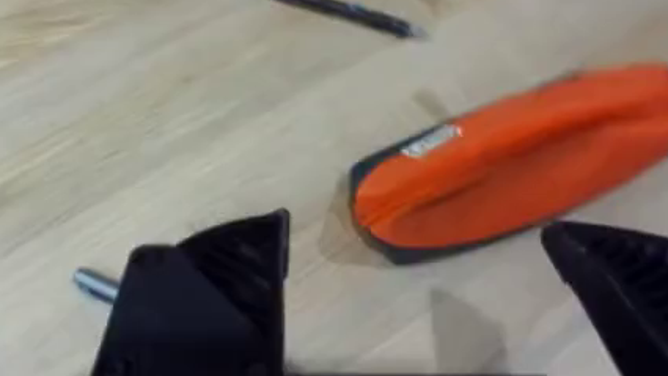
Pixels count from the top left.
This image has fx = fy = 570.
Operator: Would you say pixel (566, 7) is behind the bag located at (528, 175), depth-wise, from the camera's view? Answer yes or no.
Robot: Yes.
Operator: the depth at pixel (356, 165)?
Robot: 0.401 meters.
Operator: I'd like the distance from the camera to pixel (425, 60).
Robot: 0.448 meters.
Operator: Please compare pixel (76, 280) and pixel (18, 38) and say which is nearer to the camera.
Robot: Pixel (76, 280).
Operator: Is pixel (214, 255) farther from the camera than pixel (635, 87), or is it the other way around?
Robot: Pixel (635, 87).
